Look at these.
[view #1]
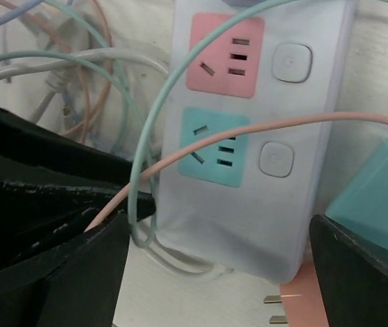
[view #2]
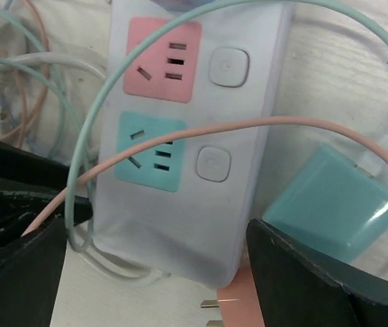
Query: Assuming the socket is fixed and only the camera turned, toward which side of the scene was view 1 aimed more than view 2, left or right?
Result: left
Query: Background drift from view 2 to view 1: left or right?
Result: right
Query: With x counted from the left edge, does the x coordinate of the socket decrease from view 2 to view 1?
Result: no
